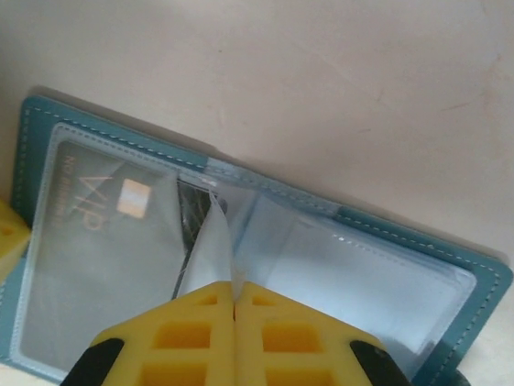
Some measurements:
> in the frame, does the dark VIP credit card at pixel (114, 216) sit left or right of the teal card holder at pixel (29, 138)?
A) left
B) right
B) right
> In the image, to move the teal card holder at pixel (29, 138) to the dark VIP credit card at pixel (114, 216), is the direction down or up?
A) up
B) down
B) down
